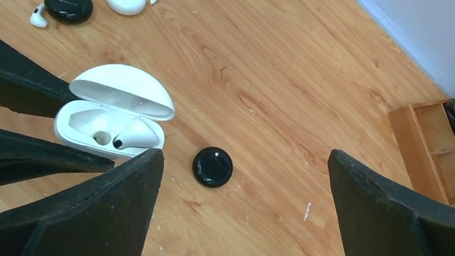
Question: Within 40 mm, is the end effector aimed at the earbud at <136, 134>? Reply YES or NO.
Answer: NO.

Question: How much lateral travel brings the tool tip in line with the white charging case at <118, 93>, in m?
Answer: 0.057 m left.

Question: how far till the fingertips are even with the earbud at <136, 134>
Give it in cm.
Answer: 0.8 cm.

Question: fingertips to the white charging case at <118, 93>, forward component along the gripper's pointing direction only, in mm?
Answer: 19 mm.

